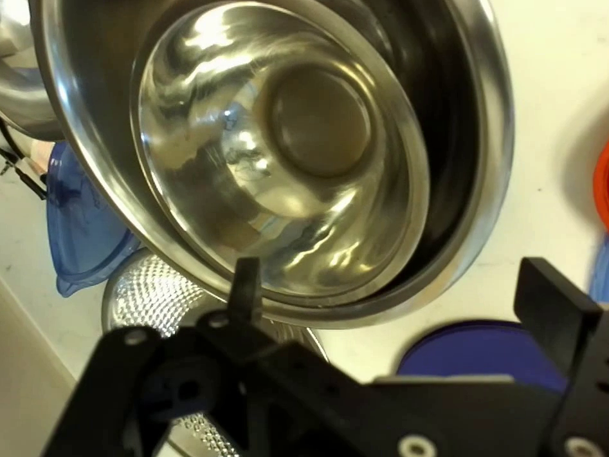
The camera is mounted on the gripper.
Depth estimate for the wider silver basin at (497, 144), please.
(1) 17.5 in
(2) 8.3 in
2
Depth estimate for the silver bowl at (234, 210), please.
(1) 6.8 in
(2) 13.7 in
2
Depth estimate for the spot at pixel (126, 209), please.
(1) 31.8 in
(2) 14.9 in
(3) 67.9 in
2
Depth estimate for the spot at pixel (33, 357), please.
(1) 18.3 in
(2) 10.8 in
1
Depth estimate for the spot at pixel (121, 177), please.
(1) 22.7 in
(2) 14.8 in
2
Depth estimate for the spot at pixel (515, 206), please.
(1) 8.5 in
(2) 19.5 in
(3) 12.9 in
3
